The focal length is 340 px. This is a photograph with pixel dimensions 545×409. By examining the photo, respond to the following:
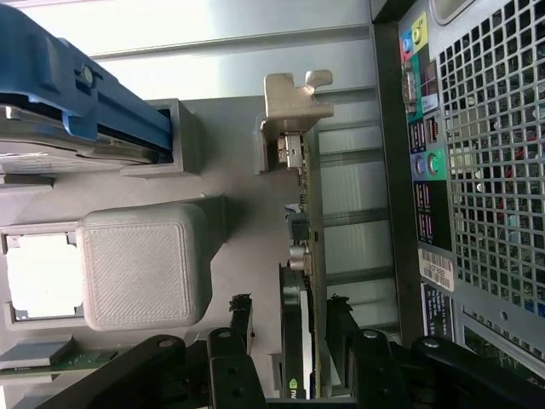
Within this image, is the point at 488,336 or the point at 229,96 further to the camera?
the point at 229,96

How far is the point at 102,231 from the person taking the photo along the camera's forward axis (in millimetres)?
76

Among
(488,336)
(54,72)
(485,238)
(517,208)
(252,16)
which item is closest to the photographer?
(54,72)

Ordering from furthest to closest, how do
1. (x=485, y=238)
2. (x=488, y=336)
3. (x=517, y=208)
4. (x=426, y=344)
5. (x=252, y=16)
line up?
(x=252, y=16)
(x=488, y=336)
(x=485, y=238)
(x=517, y=208)
(x=426, y=344)

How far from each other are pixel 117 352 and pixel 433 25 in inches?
10.25

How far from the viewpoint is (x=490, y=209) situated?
138mm

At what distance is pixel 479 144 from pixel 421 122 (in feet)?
0.161

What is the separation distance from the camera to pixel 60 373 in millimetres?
199

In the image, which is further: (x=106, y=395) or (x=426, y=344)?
(x=426, y=344)

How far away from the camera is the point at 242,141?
212 mm

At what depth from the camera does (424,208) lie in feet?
0.640

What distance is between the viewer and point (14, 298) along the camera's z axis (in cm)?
20.1

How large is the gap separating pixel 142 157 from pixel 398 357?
0.133m

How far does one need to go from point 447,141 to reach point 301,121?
9.7 cm

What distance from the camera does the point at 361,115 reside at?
0.218m

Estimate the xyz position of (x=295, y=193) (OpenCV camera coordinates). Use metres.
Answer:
(0.015, -0.009, 0.216)

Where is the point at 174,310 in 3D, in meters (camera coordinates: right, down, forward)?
(-0.022, 0.024, 0.077)

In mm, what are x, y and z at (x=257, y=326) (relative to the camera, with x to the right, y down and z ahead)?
(-9, 78, 220)

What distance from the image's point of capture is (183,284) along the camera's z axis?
7.7 centimetres

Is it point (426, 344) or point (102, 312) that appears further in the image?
point (426, 344)

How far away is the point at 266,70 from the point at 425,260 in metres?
0.154

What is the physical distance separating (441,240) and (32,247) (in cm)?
23.6

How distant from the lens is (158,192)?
0.213 m
